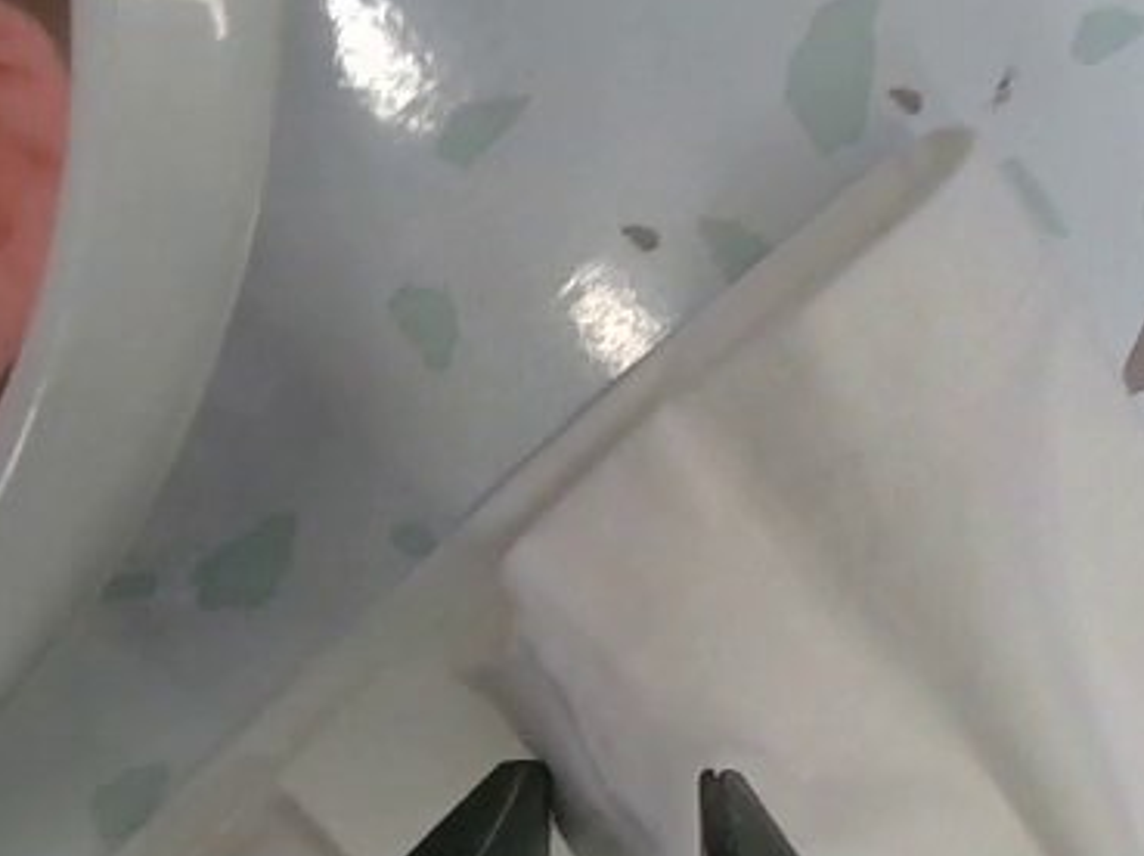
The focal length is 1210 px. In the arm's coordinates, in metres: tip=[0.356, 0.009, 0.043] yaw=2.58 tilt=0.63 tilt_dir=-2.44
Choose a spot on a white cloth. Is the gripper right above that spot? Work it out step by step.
White cloth: at (863, 553)
Spot straight below the gripper: (585, 718)
Offset right in the image ~ 0.038 m
Offset up in the image ~ 0.025 m
Image right, in the arm's axes = (cos(yaw), sin(yaw)) = (cos(2.58), sin(2.58)) = (-0.846, 0.533)
Image up, in the arm's axes = (-sin(yaw), cos(yaw)) = (-0.533, -0.846)
Move = offset right * image right + offset up * image up = 0.038 * (-0.846, 0.533) + 0.025 * (-0.533, -0.846) = (-0.045, -0.001) m
New position = tip + move = (0.356, 0.009) + (-0.045, -0.001) = (0.311, 0.008) m
Distance to move = sqrt((-0.045)**2 + (-0.001)**2) = 0.045 m
Lined up (within 0.02 m)? 0.045 >= 0.02, so no
